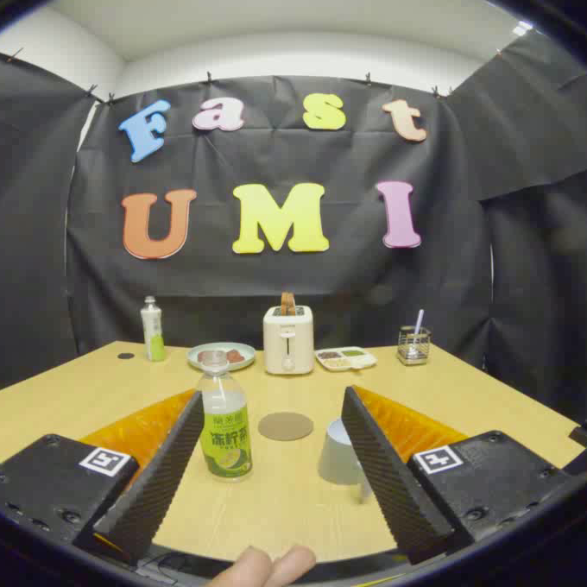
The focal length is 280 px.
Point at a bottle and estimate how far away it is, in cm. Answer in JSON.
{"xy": [227, 437], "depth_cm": 25.0}
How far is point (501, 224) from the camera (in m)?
0.794
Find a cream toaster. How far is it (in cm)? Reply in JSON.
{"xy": [288, 329], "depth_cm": 65.0}
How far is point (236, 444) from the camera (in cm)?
25.6
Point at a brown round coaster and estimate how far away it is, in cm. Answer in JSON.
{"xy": [285, 426], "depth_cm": 40.9}
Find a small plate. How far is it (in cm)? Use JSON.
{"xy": [223, 343], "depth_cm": 86.7}
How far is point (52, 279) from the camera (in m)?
0.863
